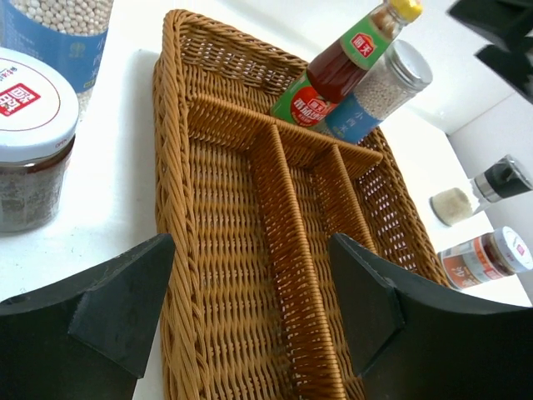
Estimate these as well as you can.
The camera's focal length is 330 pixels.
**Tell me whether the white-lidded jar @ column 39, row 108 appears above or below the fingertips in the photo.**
above

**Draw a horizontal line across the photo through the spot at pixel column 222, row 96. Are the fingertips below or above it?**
below

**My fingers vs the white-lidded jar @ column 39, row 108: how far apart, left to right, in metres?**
0.10 m left

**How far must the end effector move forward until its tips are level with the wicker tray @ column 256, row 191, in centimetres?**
13 cm

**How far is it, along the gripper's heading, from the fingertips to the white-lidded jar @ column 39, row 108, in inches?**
2 in

